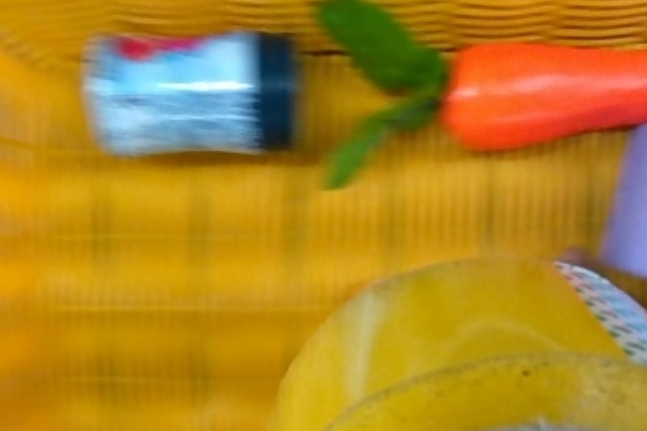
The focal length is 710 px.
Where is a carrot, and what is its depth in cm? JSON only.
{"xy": [515, 93], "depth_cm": 28.1}
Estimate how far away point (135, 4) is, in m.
0.271
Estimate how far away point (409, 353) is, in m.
0.123
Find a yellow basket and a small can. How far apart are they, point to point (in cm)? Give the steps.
Yellow basket: at (104, 311), depth ≈ 32.9 cm
Small can: at (213, 91), depth ≈ 26.6 cm
Difference in the image plane ≈ 10.6 cm
Depth difference = 32.9 − 26.6 = 6.3 cm
Distance = √(difference in the image plane² + depth difference²) = √(10.6² + 6.3²) = 12.3 cm
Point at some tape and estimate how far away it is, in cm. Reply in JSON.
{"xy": [446, 357], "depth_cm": 11.8}
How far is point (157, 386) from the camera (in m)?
0.334
